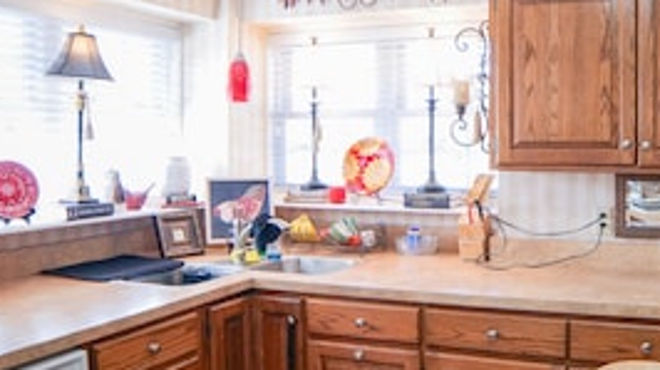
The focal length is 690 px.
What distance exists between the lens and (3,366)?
2.07 metres

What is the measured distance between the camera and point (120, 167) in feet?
11.7

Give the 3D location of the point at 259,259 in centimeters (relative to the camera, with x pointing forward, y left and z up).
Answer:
(325, 28, -33)

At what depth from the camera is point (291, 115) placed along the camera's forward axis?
151 inches

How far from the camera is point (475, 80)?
3.23 m

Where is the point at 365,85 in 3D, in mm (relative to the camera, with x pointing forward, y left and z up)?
(3613, -203, 514)

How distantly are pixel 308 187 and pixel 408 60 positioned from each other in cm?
83

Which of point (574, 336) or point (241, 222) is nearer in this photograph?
point (574, 336)

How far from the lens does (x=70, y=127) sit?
131 inches

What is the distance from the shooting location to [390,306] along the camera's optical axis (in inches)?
104

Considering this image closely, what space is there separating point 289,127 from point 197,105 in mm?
463

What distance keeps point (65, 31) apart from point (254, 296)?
142 cm

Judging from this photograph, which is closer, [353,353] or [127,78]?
[353,353]

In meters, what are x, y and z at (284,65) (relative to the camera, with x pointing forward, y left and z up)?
(3.86, 0.22, 0.64)

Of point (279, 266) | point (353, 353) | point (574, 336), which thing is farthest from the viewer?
point (279, 266)

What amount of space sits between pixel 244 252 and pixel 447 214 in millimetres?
924

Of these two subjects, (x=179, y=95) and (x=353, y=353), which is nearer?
(x=353, y=353)

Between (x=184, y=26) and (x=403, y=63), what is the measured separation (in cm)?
115

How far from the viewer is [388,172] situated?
3456 mm

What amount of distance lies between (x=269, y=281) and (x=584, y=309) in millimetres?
1257

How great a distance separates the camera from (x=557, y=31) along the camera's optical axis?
2.58 metres

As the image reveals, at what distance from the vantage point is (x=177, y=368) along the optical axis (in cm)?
261

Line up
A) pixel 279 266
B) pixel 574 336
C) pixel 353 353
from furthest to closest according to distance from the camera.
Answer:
pixel 279 266, pixel 353 353, pixel 574 336
